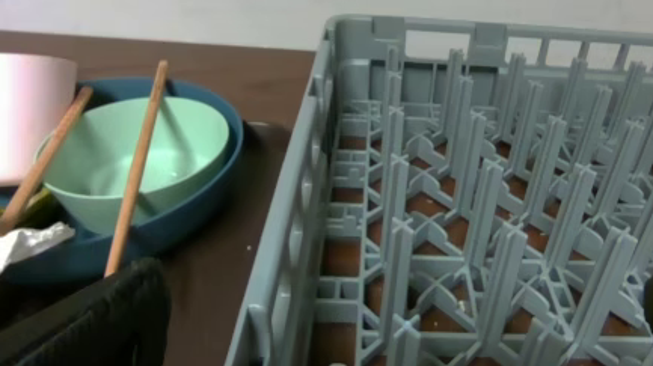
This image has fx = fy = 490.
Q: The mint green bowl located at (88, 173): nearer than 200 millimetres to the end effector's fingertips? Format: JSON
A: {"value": false}
